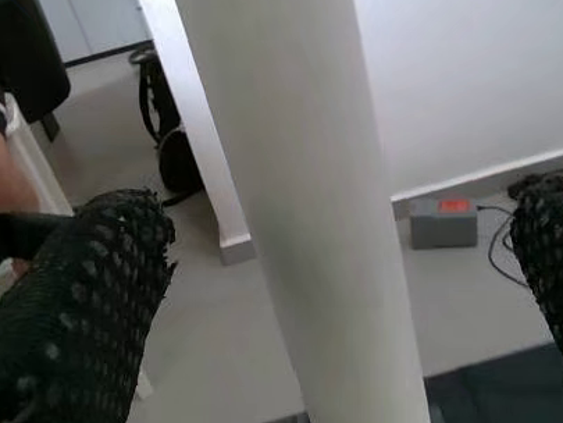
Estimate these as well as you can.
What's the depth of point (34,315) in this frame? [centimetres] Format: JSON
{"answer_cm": 6.5}
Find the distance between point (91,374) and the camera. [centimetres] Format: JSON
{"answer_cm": 7.0}
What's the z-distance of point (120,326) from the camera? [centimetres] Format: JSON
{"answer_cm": 7.9}
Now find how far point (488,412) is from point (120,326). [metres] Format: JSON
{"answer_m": 0.239}
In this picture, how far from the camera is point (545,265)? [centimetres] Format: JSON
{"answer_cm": 8.6}
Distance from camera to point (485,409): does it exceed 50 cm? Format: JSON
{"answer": false}
